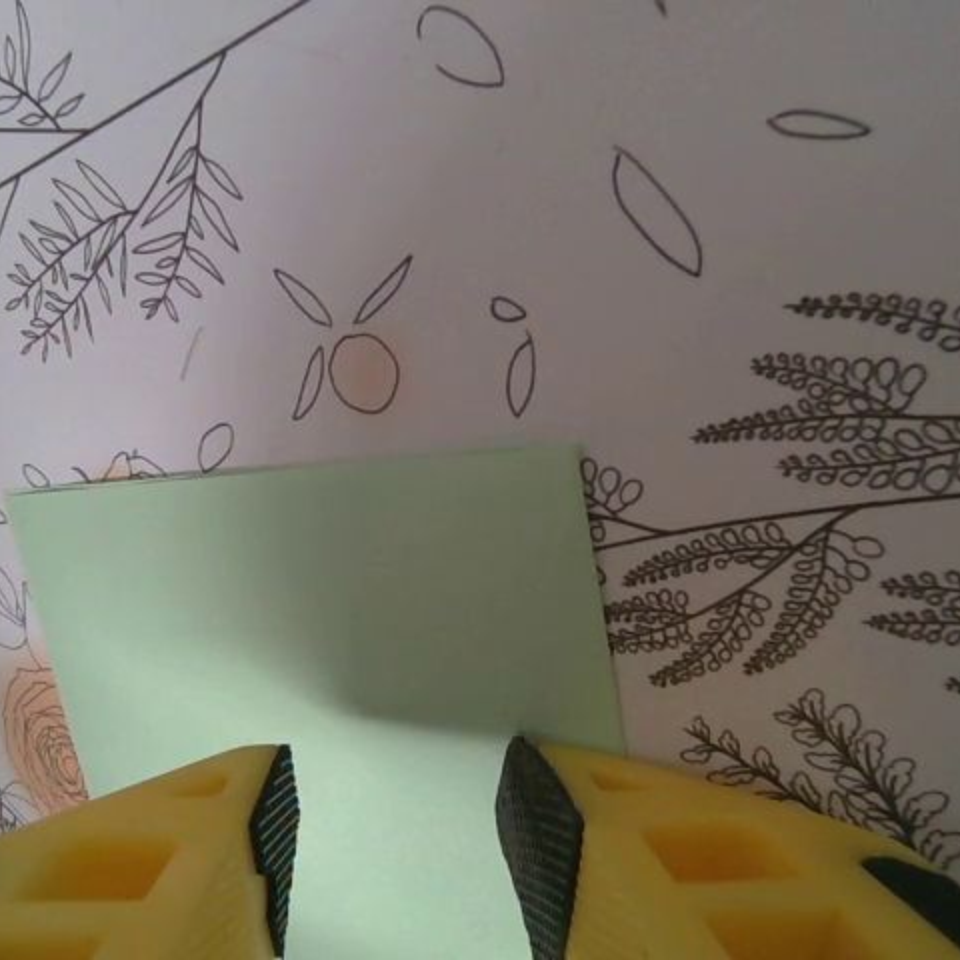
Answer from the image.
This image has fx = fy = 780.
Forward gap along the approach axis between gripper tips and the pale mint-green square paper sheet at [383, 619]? Approx. 10 mm
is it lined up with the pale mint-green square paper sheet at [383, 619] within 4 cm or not Yes
